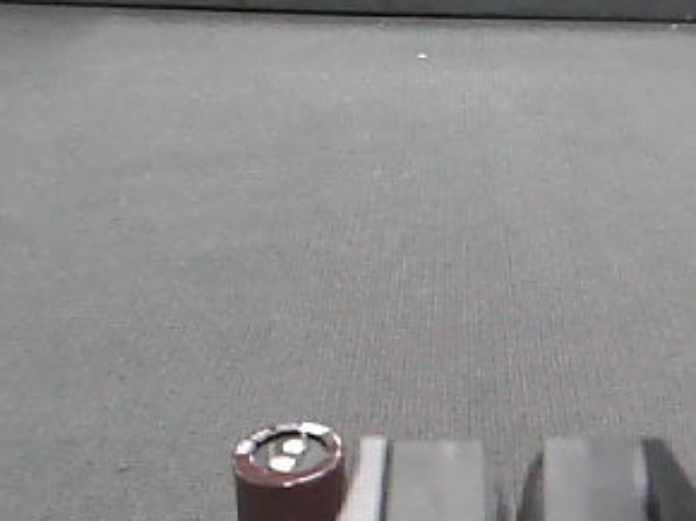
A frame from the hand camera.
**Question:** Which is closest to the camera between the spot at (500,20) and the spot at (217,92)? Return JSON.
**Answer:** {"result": "spot at (217,92)"}

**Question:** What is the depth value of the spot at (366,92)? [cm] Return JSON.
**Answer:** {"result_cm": 74.6}

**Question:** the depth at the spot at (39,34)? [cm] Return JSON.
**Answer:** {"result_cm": 85.1}

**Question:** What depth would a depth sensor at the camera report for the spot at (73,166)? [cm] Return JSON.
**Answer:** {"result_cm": 63.6}

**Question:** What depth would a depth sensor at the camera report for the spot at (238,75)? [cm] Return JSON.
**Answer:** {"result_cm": 77.6}

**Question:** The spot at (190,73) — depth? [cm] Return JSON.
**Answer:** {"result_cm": 78.0}

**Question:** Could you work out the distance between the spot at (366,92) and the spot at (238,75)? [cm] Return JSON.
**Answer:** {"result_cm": 8.7}

